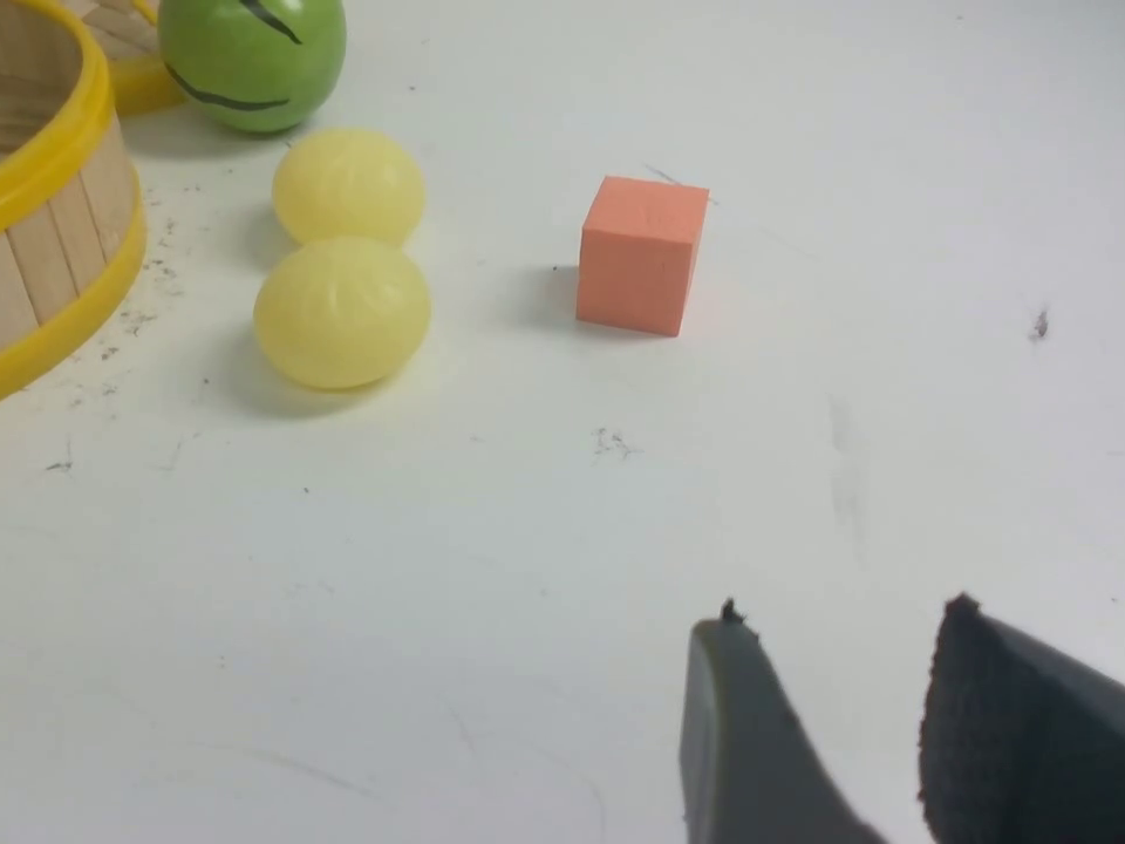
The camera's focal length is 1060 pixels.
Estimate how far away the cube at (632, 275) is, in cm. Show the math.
Physical size ≈ 4.8 cm
Opposite edges: (623, 327), (651, 182)
Apparent size = √((651 − 623)² + (327 − 182)²) = 148 px
Distance from the camera = focal length × physical size / apparent size = 1060 × 4.8 / 148 = 34.4 cm
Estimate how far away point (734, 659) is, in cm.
9.6
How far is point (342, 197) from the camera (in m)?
0.367
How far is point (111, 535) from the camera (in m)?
0.301
